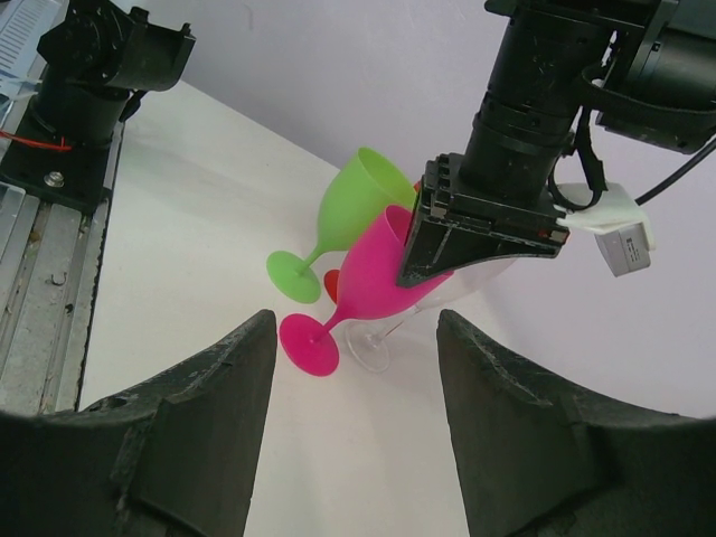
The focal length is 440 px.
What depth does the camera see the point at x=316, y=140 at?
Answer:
Around 33.3 inches.
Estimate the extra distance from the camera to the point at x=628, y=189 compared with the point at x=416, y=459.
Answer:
That's about 13.1 inches.
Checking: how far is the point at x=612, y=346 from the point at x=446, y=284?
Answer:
It's about 18.2 inches.
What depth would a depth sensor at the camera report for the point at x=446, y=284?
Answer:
It's about 17.3 inches away.
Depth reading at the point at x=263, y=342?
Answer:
It's about 5.0 inches away.
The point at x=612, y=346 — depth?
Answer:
Maybe 28.8 inches.
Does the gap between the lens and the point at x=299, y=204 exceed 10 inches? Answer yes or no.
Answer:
yes
